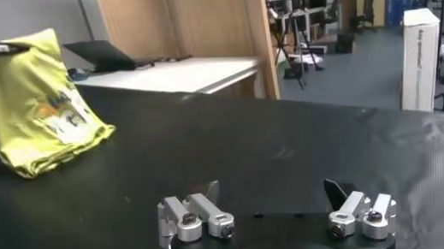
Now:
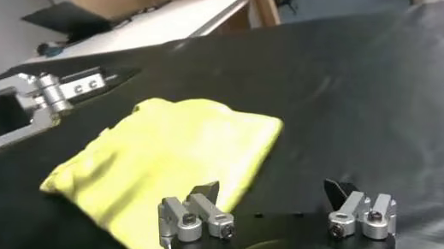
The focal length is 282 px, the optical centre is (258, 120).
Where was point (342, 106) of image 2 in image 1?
[297, 173]
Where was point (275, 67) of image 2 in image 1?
[257, 132]
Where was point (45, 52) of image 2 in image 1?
[72, 76]
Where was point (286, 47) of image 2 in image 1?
[271, 118]
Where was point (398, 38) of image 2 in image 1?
[358, 130]
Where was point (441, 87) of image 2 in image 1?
[374, 174]
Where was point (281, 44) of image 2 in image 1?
[268, 114]
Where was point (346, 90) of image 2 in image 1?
[305, 162]
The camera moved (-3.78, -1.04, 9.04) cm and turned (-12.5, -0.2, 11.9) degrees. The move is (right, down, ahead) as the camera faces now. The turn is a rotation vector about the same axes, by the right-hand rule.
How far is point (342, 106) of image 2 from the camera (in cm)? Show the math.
Match in image 1: (297, 173)
Lens distortion: small
With the camera's turn undone = (297, 173) rotated by (12.5, 0.2, -11.9) degrees = (301, 102)
Disparity in x = 301 − 342 = -41 px
Pixels from centre = 301 − 258 = 43 px
Depth = (focal length × move right − pixels from centre × move ahead) / disparity = (282 × (-3.78) − 43 × 9.04) / (-41) = (-1065.96 − 388.72) / (-41) = -1454.68 / (-41) = 35.5 cm
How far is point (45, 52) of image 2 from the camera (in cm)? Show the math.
Match in image 1: (72, 76)
Lens distortion: small
With the camera's turn undone = (72, 76) rotated by (12.5, 0.2, -11.9) degrees = (53, 53)
Disparity in x = 53 − 45 = 8 px, too small to triangulate
Depth by eye ≈ 142.4 cm
